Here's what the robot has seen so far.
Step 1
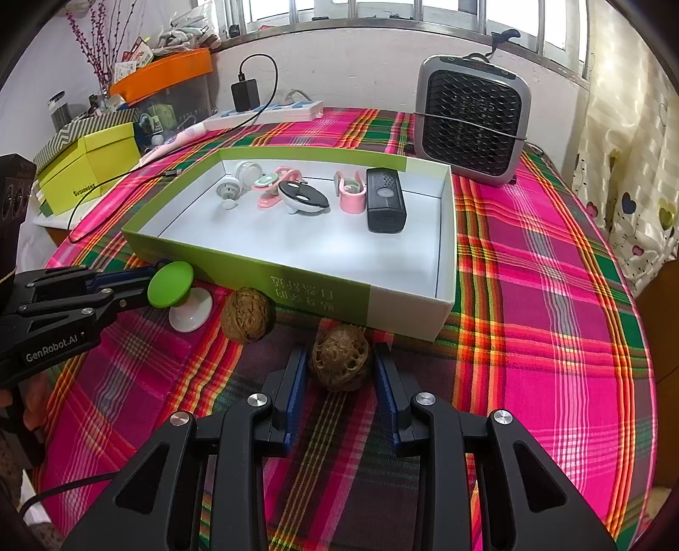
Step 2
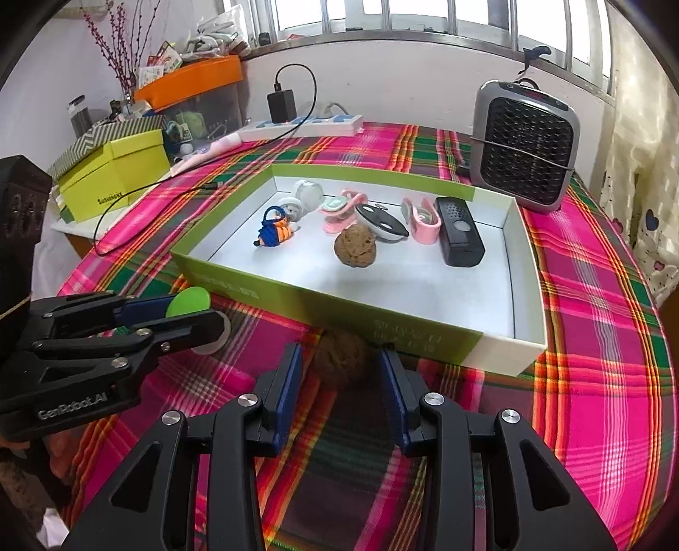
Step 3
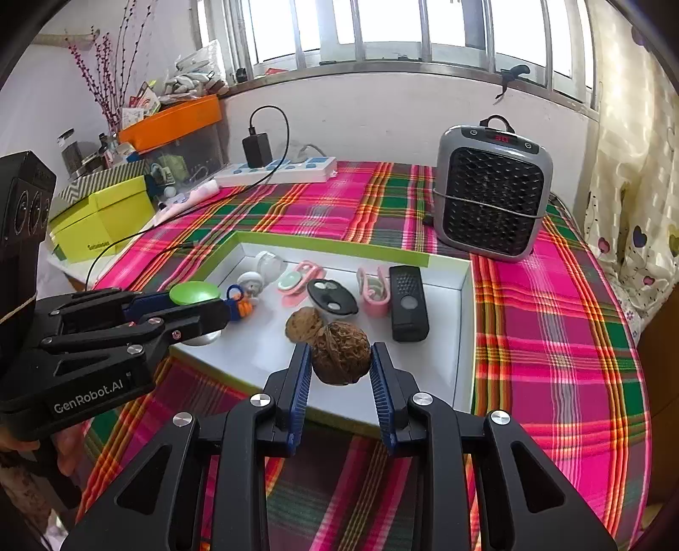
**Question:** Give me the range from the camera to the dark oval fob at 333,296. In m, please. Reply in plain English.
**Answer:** Along the camera's viewing axis, the dark oval fob at 333,296 is 0.208 metres out.

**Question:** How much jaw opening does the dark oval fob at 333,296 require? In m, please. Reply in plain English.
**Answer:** The real-world width of the dark oval fob at 333,296 is close to 0.047 metres.

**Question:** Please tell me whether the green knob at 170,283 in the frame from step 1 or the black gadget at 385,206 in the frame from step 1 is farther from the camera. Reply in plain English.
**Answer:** Out of the green knob at 170,283 in the frame from step 1 and the black gadget at 385,206 in the frame from step 1, the one further from the camera is the black gadget.

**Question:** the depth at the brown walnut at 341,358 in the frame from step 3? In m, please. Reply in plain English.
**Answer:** The camera is separated from the brown walnut at 341,358 in the frame from step 3 by 0.106 metres.

